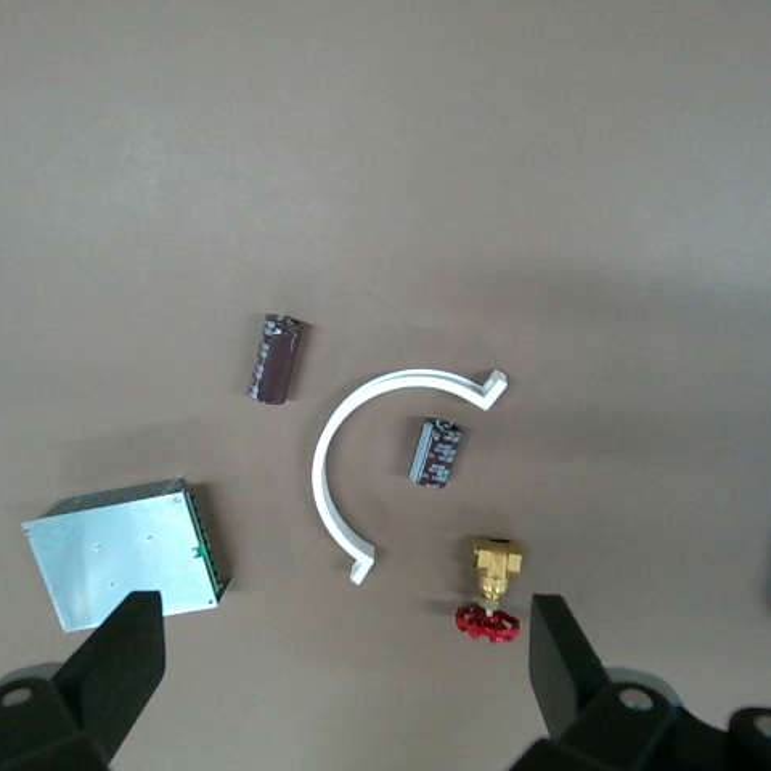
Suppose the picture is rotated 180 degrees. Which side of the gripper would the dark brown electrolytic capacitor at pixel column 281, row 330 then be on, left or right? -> right
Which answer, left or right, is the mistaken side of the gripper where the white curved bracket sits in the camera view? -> left
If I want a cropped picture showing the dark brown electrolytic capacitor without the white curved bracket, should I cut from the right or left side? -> right
